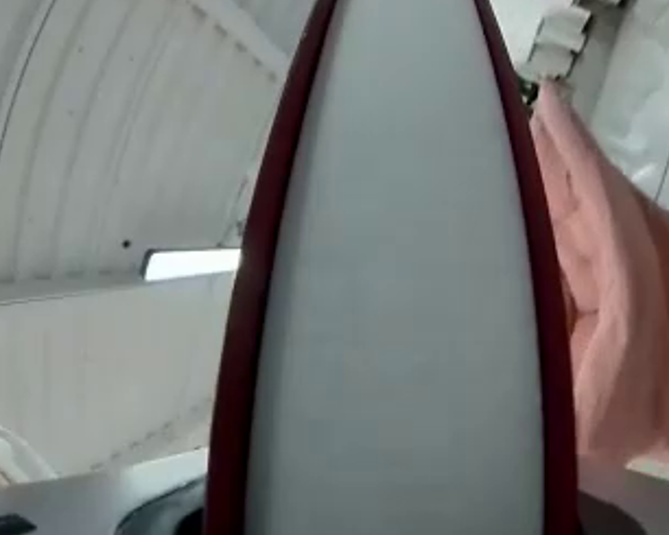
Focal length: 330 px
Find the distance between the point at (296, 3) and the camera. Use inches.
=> About 97.4 in.
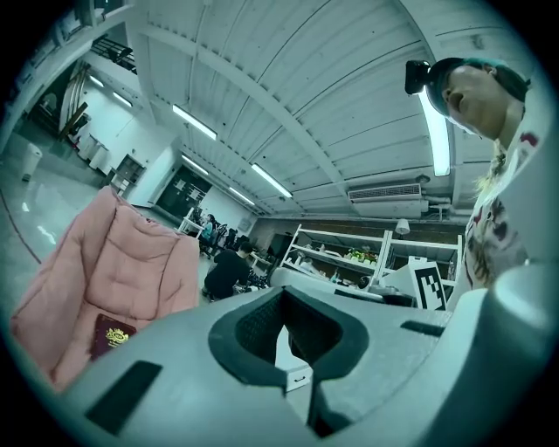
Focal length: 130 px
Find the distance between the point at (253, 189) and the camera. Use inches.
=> About 177.5 in.
